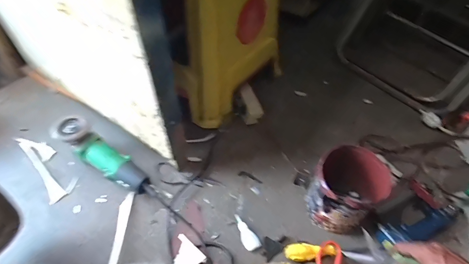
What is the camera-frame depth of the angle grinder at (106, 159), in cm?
71.2
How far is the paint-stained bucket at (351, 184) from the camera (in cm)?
65.8
